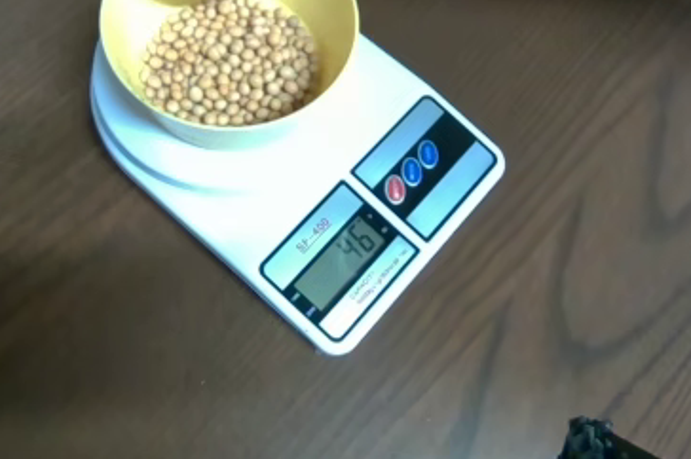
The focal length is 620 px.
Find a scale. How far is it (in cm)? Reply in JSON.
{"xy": [329, 209], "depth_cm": 32.0}
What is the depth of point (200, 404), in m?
0.305
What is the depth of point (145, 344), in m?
0.314
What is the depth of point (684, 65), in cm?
38.5
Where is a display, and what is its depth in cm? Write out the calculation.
Location: (354, 247)
Opposite edges: (308, 297), (371, 228)
Span in pixels = sqrt((371 - 308)^2 + (297 - 228)^2) = 93 px
Actual span: about 4.9 cm
Distance = focal length * actual span / span in pixels = 620 * 4.9 / 93 = 32.7 cm
